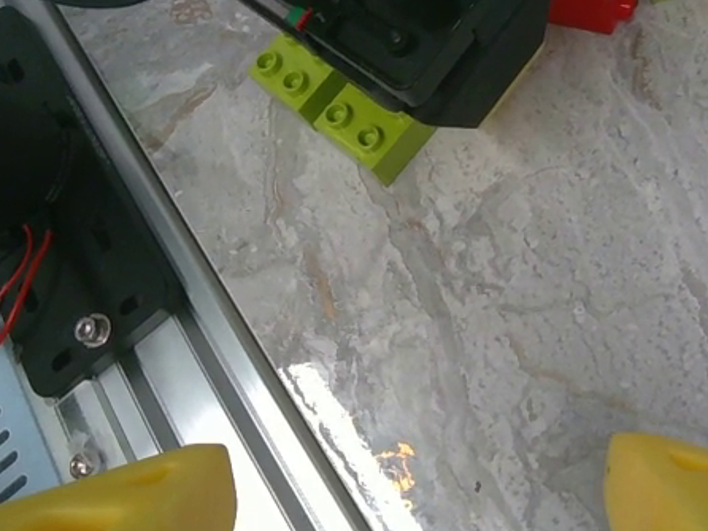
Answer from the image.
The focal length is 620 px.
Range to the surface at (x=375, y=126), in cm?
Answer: ~22.0 centimetres.
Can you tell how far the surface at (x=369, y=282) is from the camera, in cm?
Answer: ~22.8 centimetres.
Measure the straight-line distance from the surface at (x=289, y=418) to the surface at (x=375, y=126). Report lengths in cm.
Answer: ~10.8 centimetres.
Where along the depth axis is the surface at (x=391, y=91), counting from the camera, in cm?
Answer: ~14.4 centimetres.
